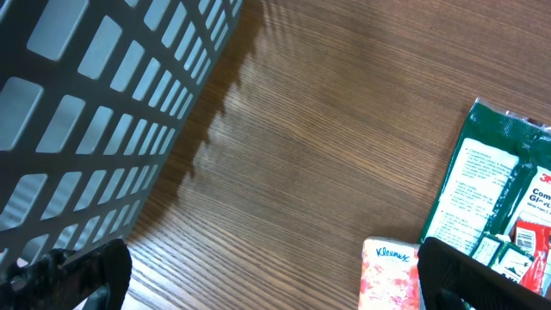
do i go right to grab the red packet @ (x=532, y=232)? yes
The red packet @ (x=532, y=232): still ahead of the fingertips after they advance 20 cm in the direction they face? no
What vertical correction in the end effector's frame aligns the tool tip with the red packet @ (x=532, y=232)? 11.2 cm down
